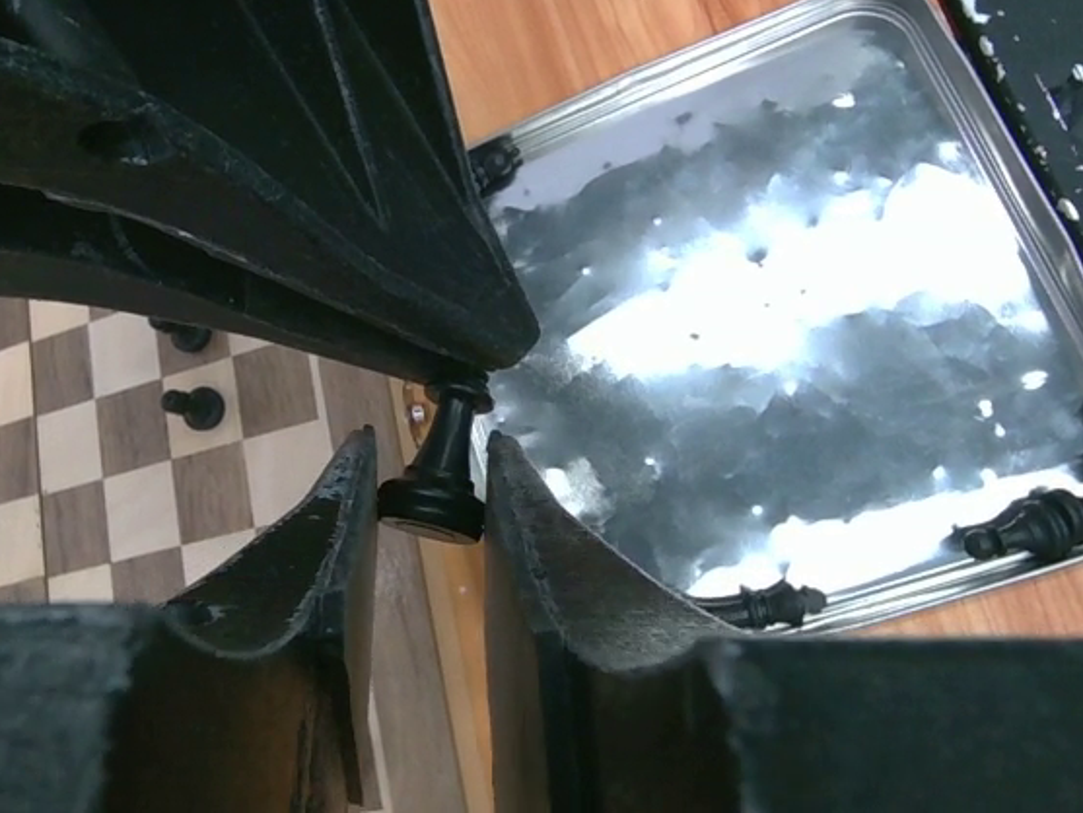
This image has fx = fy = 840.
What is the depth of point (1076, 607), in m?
0.228
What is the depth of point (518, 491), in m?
0.113
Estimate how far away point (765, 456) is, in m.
0.259
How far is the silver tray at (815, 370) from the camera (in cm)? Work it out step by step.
Real size: about 19.2 cm
Opposite edges: (636, 70), (908, 610)
Apparent size = sqrt((908 - 636)^2 + (610 - 70)^2) = 605 px
Distance from the camera = focal length * real size / apparent size = 840 * 19.2 / 605 = 26.7 cm
